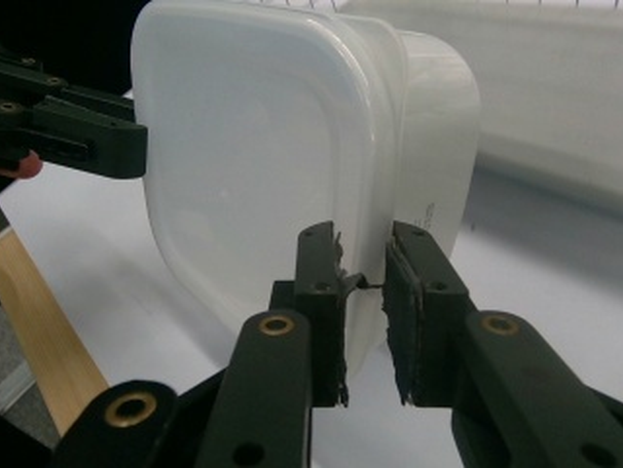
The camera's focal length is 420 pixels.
depth from camera for pixel (x=565, y=125)
23.3 centimeters
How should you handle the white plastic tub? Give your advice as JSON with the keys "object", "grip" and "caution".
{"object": "white plastic tub", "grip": "gentle but steady, supporting it from both sides", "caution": "avoid squeezing hard, as thin plastic can flex and the lid may pop off"}
I'd like the distance from the camera to pixel (x=106, y=320).
28.8 centimeters
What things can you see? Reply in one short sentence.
I can see a white plastic container with a lid, dark gripper parts, a white surface, a strip of light wood and part of a fingertip.
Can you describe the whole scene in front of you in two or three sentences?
A white, translucent plastic container with a rounded lid is standing on its side on a white surface. Dark gripper jaws reach in from the bottom of the view, and another dark gripper part touches the container from the left. A large pale object lies behind it, and a strip of light wood shows at the lower left.
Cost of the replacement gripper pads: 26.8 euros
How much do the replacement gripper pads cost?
26.8 euros
Tell me which of the container seen at (x=271, y=164) and pixel (x=125, y=225) sits nearer to the lens.
the container seen at (x=271, y=164)
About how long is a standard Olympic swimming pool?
An Olympic swimming pool is 50 metres long.
